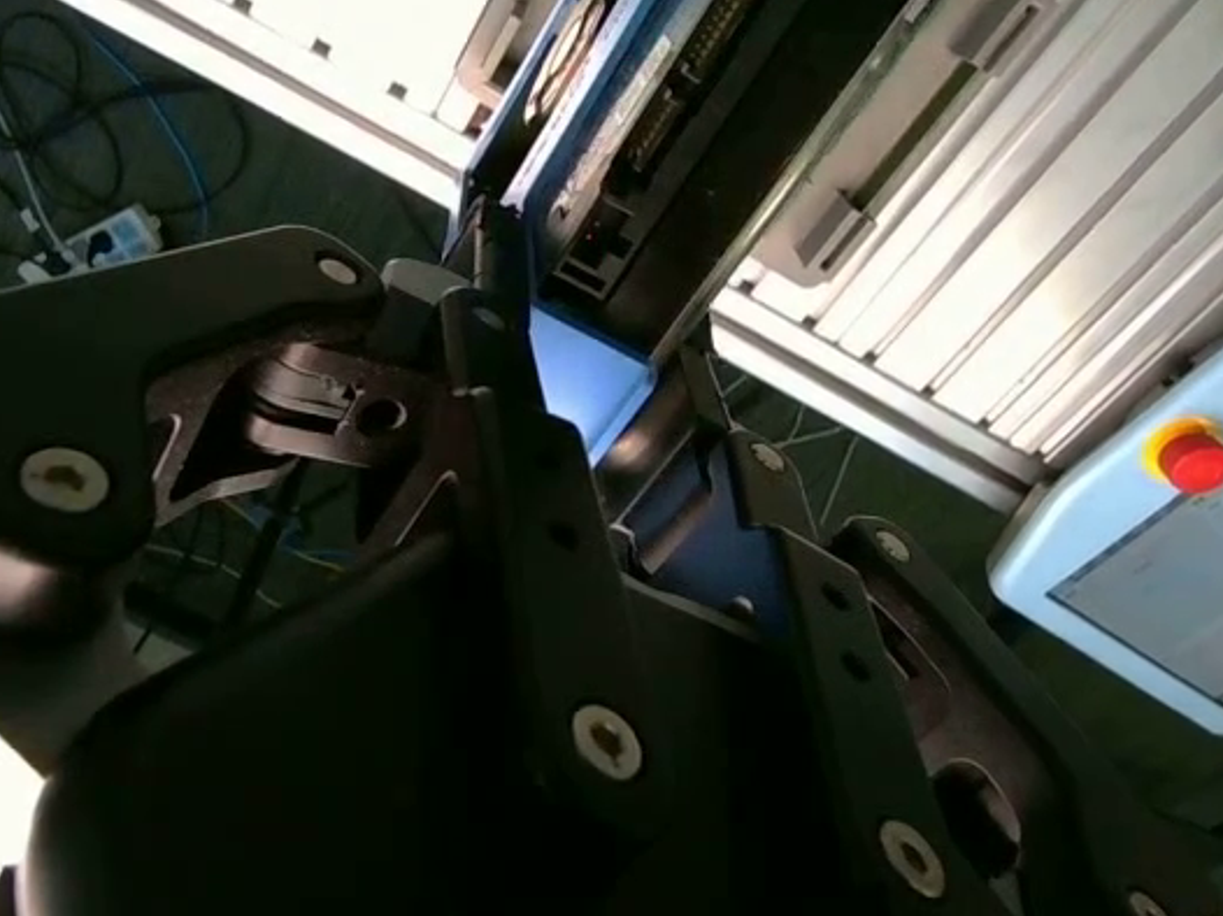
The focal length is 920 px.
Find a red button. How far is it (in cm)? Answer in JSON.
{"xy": [1198, 463], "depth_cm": 43.9}
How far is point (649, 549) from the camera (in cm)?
12.9
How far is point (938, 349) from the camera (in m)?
0.48
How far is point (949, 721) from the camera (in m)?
0.10
